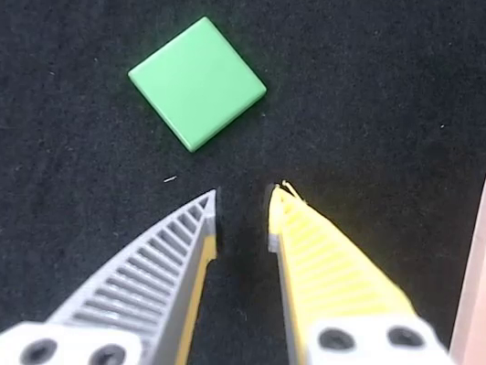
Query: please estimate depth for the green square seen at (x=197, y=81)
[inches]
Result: 6 in
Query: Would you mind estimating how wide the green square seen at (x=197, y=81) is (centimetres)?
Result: 3 cm
